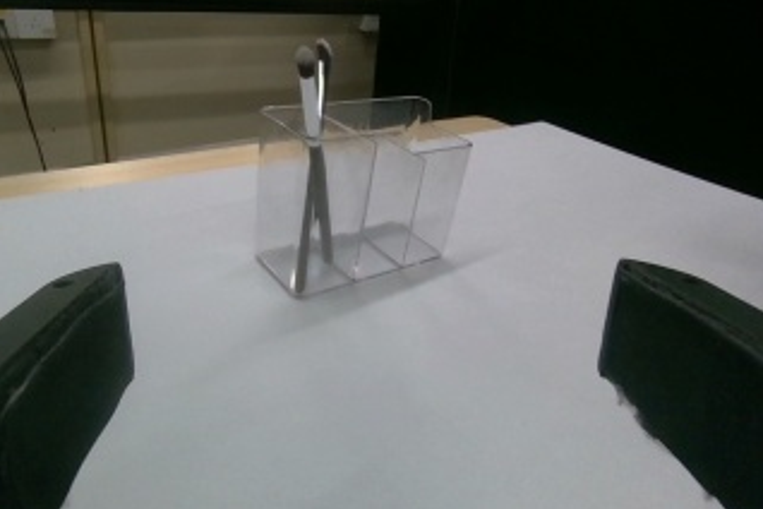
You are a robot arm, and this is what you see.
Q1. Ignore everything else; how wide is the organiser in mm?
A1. 132

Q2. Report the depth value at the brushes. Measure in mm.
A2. 271

